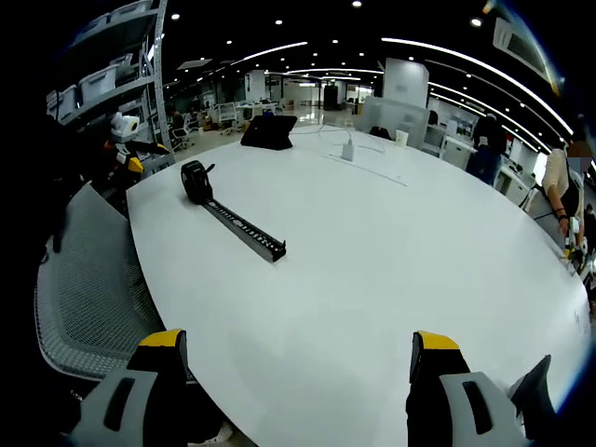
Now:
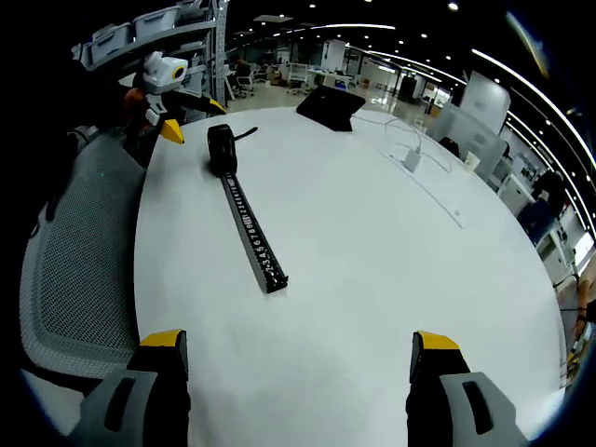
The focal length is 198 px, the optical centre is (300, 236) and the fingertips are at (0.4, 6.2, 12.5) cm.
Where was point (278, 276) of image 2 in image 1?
[277, 246]
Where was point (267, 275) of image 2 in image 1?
[269, 248]
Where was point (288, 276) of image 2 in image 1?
[284, 242]
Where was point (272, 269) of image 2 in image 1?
[270, 244]
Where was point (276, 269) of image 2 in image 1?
[273, 242]
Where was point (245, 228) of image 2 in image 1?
[239, 227]
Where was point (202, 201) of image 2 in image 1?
[193, 222]
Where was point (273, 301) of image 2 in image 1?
[278, 266]
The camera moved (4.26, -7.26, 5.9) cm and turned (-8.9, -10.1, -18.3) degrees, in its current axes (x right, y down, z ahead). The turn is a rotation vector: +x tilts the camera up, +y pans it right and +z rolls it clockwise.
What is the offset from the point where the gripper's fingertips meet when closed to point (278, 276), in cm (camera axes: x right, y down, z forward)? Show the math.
Match in image 1: (277, 246)
Lens distortion: small
Corrected for the turn = (277, 246) rotated by (8.9, 10.1, 18.3) degrees = (314, 213)
Parallax in y = 213 - 276 = -63 px
Pixels from centre = 213 - 236 = -23 px
Depth = (focal length * move down - pixels from centre * move ahead) / parallax = (198 * (-7.26) - (-23) * 5.9) / (-63) = (-1437.48 - (-135.7)) / (-63) = -1301.78 / (-63) = 20.7 cm
Right of the camera ~ -2.4 cm
Down from the camera ~ 4.3 cm
Offset = (right, down, depth) - fingertips = (-2.4, 4.3, 20.7) - (0.4, 6.2, 12.5) = (-2.8, -1.9, 8.2) cm
Would closing now pinch that exact spot? no
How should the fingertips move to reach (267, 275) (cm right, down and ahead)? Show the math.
Match in image 1: (269, 248)
Lens distortion: small
Corrected for the turn = (269, 248) rotated by (8.9, 10.1, 18.3) degrees = (306, 213)
Parallax in y = 213 - 275 = -62 px
Pixels from centre = 213 - 236 = -23 px
Depth = (focal length * move down - pixels from centre * move ahead) / parallax = (198 * (-7.26) - (-23) * 5.9) / (-62) = (-1437.48 - (-135.7)) / (-62) = -1301.78 / (-62) = 21.0 cm
Right of the camera = (x - centre x) * depth / focal length = (267 - 300) * 21.0 / 198 = -3.5 cm
Down from the camera = (y - centre y) * depth / focal length = (275 - 236) * 21.0 / 198 = 4.1 cm
Offset = (right, down, depth) - fingertips = (-3.5, 4.1, 21.0) - (0.4, 6.2, 12.5) = (-3.9, -2.1, 8.5) cm
Would closing now pinch that exact spot? no
